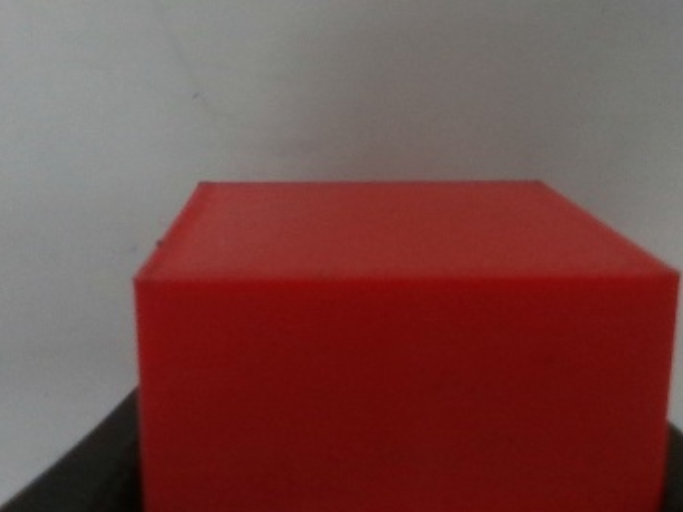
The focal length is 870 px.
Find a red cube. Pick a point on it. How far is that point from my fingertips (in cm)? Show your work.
Where the fingertips would meet: at (379, 451), depth ≈ 11.9 cm
Red cube: at (403, 334), depth ≈ 8.7 cm
Forward = object depth − fingertip depth = 8.7 − 11.9 = -3.2 cm
Right of the fingertips ≈ 0.1 cm
Down from the fingertips ≈ -2.0 cm
Distance = √(forward² + right² + down²) = √((-3.2)² + 0.1² + (-2.0)²) = 3.8 cm
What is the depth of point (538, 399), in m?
0.089
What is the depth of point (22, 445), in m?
0.154
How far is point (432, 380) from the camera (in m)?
0.088
